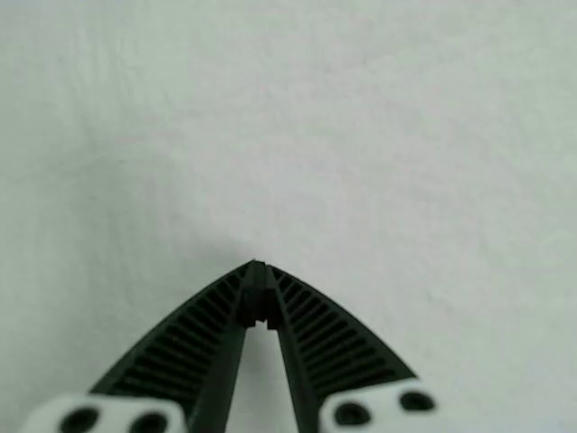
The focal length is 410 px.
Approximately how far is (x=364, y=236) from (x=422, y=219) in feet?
0.067

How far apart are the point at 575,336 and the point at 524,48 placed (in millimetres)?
94

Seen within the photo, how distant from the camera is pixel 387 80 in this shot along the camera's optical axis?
5.80 inches

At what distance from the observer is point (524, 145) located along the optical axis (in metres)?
0.133

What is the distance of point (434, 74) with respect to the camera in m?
0.143

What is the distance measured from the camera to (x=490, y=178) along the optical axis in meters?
0.135

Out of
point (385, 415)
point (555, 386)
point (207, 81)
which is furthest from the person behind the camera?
point (207, 81)

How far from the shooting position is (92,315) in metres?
0.169

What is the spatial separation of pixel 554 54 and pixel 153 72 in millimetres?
151

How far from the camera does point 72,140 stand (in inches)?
7.14

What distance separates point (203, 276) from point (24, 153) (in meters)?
0.107

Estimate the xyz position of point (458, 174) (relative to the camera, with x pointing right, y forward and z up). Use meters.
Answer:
(0.057, 0.137, 0.014)

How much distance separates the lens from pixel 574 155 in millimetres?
129

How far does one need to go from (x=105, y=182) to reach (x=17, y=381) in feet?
0.307

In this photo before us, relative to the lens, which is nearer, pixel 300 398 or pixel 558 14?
pixel 300 398

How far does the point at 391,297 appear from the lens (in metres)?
0.139

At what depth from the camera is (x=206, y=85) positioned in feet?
0.548

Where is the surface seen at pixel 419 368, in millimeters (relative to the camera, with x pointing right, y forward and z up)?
(43, 134, -50)

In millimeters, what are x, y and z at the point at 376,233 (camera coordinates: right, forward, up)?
(31, 142, -6)

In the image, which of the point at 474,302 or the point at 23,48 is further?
the point at 23,48

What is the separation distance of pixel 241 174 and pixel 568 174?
0.363 feet

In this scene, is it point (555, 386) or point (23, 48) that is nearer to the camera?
point (555, 386)

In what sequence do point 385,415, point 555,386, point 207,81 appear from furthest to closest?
1. point 207,81
2. point 555,386
3. point 385,415
